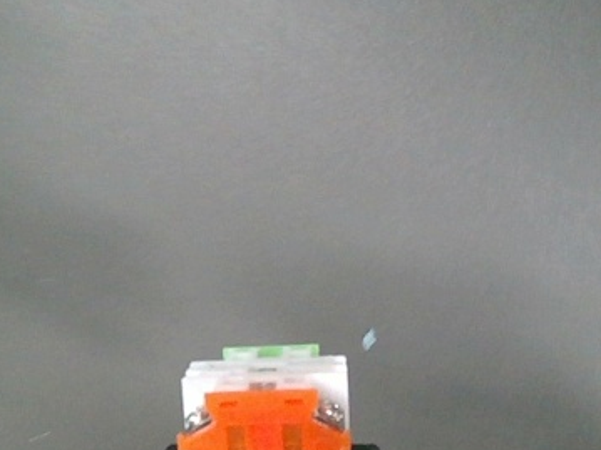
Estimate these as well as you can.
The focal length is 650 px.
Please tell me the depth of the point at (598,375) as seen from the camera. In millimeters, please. 295 mm
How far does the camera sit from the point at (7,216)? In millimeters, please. 300 mm
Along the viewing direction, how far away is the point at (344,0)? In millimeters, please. 274 mm
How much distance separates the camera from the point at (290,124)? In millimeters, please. 285 mm
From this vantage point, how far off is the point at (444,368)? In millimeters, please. 300 mm
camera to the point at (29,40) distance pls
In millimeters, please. 285 mm
